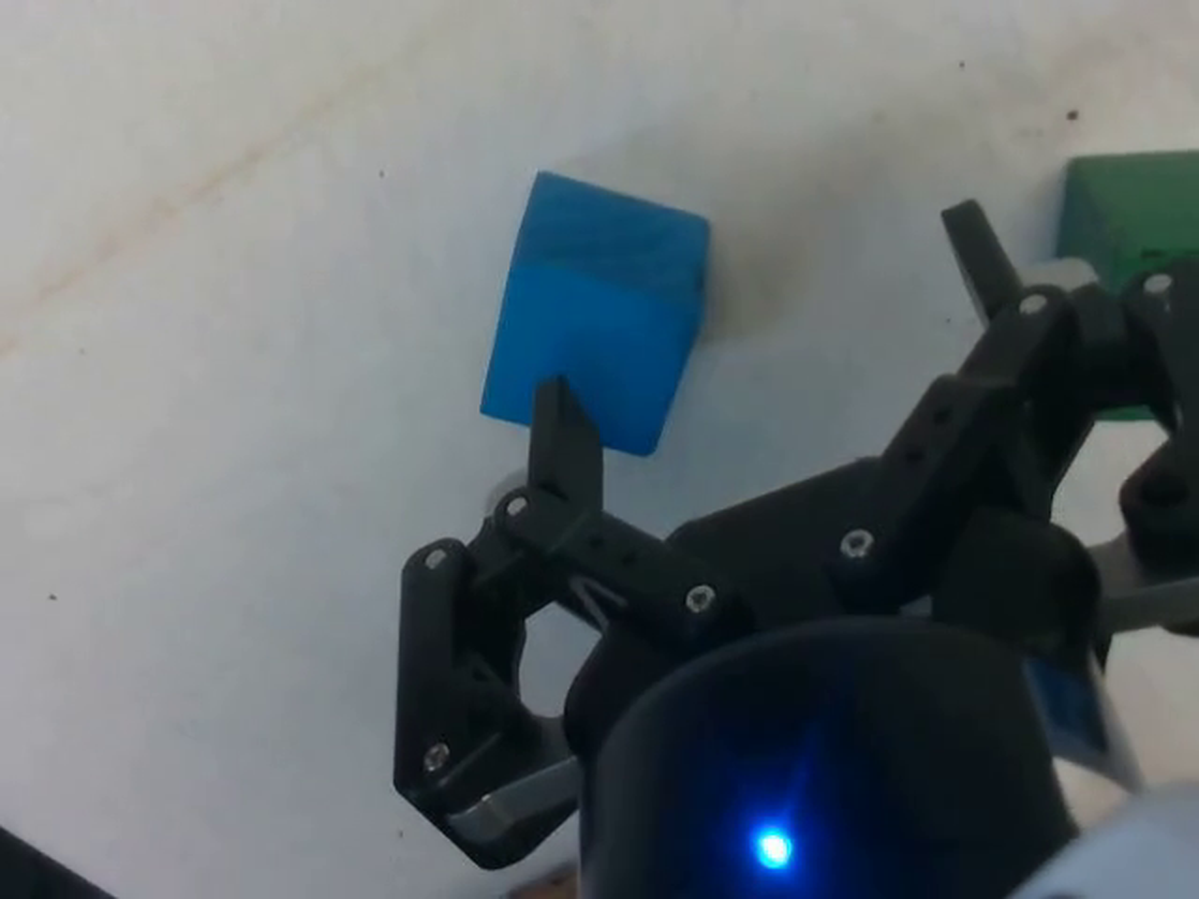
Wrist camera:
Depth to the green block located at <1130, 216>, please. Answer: 0.264 meters
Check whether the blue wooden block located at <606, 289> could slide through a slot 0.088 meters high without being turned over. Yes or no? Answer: yes
